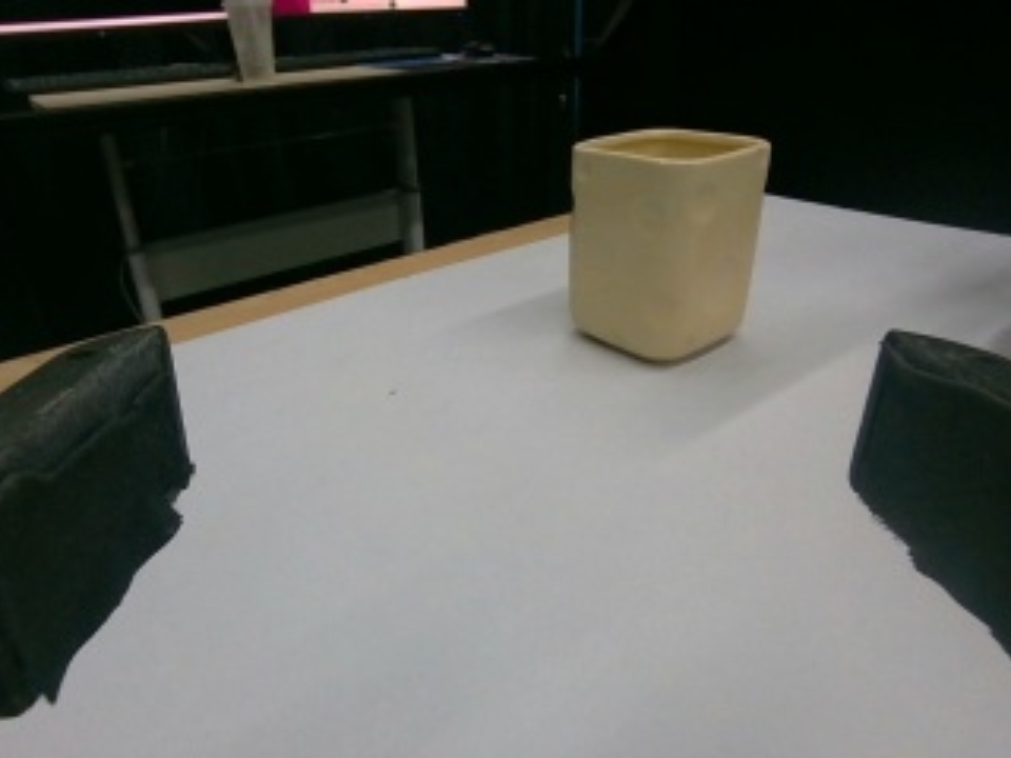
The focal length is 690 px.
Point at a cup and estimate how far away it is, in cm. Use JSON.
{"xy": [668, 181], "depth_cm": 32.6}
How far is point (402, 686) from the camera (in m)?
0.205
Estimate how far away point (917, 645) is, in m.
0.211
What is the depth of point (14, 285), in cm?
149.0
